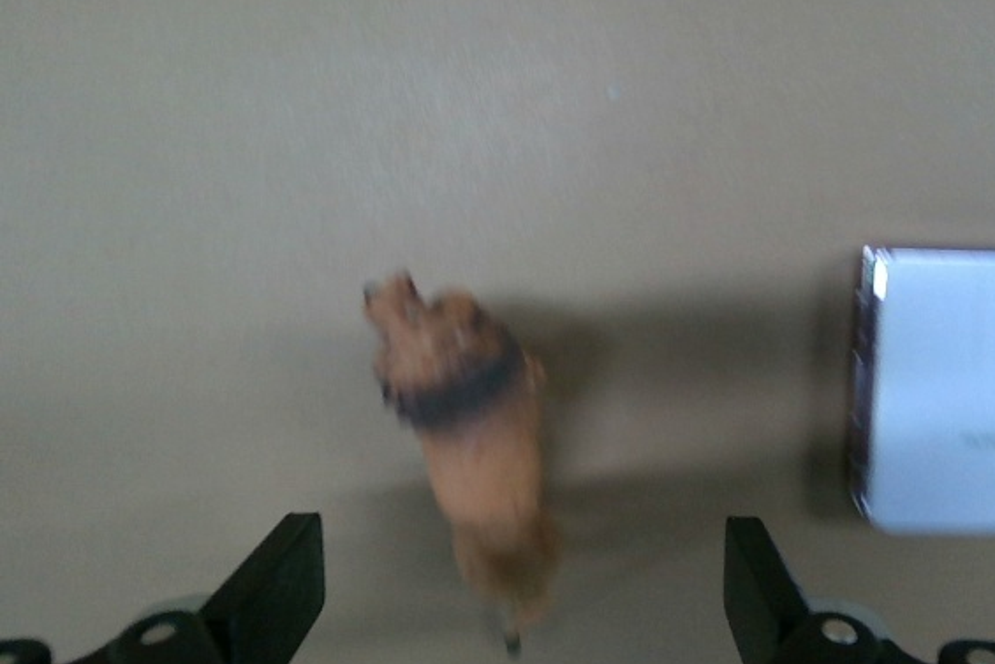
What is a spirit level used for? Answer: It shows whether a surface is level or upright.
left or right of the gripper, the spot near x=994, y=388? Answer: Right
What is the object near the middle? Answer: A toy animal figure
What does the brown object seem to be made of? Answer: Probably molded plastic
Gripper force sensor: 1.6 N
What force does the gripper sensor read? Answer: 1.6 N
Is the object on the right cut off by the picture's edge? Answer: Yes, it is
